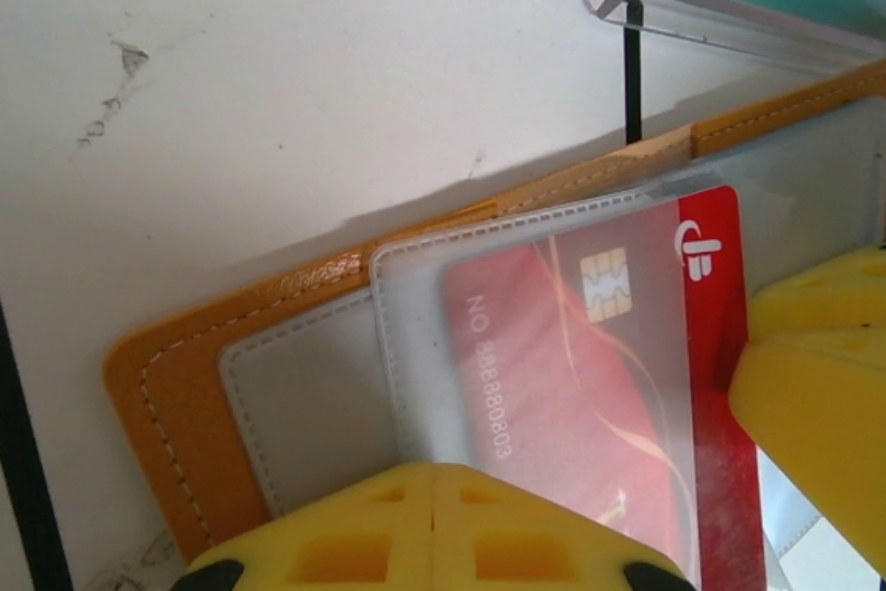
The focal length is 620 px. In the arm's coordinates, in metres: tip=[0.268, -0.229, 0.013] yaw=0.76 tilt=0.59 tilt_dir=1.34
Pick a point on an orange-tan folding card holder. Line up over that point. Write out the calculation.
Orange-tan folding card holder: pixel (250, 397)
Where the gripper would land: (414, 477)
Offset right in the picture ≈ -0.026 m
Offset up in the picture ≈ 0.019 m
Picture right, in the arm's axes = (cos(yaw), sin(yaw)) = (cos(0.76), sin(0.76)) = (0.725, 0.689)
Picture up, in the arm's axes = (-sin(yaw), cos(yaw)) = (-0.689, 0.725)
Move = offset right * picture right + offset up * picture up = -0.026 * (0.725, 0.689) + 0.019 * (-0.689, 0.725) = (-0.032, -0.004) m
Target = tip + move = (0.268, -0.229) + (-0.032, -0.004) = (0.236, -0.233) m
Length of the move = sqrt((-0.032)^2 + (-0.004)^2) = 0.032 m
Lined up before the move (within 0.02 m)? 0.032 >= 0.02, so no
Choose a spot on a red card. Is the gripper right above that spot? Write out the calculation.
Red card: pixel (591, 330)
Where the gripper would land: (414, 477)
Offset right in the picture ≈ 0.026 m
Offset up in the picture ≈ 0.023 m
Picture right, in the arm's axes = (cos(yaw), sin(yaw)) = (cos(0.76), sin(0.76)) = (0.725, 0.689)
Picture up, in the arm's axes = (-sin(yaw), cos(yaw)) = (-0.689, 0.725)
Move = offset right * picture right + offset up * picture up = 0.026 * (0.725, 0.689) + 0.023 * (-0.689, 0.725) = (0.003, 0.035) m
Target = tip + move = (0.268, -0.229) + (0.003, 0.035) = (0.271, -0.194) m
Length of the move = sqrt(0.003^2 + 0.035^2) = 0.035 m
Lined up (within 0.02 m)? 0.035 >= 0.02, so no
